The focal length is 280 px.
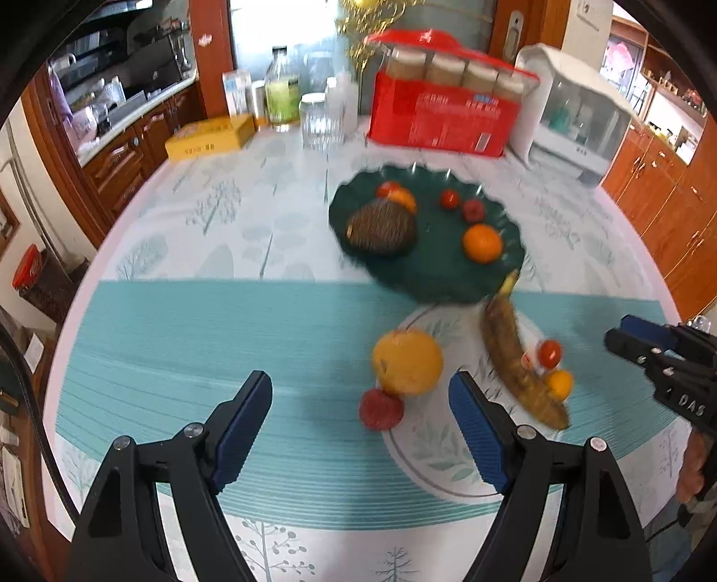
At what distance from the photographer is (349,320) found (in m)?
0.256

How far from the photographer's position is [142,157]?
100.3 cm

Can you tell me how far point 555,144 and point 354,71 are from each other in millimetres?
469

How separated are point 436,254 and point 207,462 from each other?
289 millimetres

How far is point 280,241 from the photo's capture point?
1.009ft

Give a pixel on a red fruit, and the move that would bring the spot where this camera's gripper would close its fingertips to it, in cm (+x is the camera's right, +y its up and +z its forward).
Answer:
(381, 410), offset (1.8, -4.1, 5.5)

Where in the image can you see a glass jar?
(319, 120)

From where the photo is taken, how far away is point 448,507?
0.168 meters

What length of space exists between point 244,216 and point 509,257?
33.8 cm

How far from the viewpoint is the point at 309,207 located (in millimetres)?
342

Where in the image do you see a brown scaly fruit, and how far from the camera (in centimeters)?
(381, 228), 25.1 centimeters

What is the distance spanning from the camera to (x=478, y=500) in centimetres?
16.9

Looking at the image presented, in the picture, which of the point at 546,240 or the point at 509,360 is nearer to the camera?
the point at 509,360

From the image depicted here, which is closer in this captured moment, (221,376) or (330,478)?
(330,478)

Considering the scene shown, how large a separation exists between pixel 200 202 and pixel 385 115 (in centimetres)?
33.4

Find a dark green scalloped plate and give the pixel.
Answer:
(429, 278)

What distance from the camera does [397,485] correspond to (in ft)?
0.589

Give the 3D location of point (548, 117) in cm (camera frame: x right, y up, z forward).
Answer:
(44.4, 43.3, 41.0)

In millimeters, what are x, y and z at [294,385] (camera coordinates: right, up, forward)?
(-53, -69, 221)

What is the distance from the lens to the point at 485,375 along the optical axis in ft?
0.754

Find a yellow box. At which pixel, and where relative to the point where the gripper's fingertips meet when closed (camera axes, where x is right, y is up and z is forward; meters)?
(210, 136), offset (-0.283, 0.359, 0.276)

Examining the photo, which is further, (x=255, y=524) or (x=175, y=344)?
(x=175, y=344)

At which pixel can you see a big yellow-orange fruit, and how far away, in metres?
[408, 360], 0.187 metres
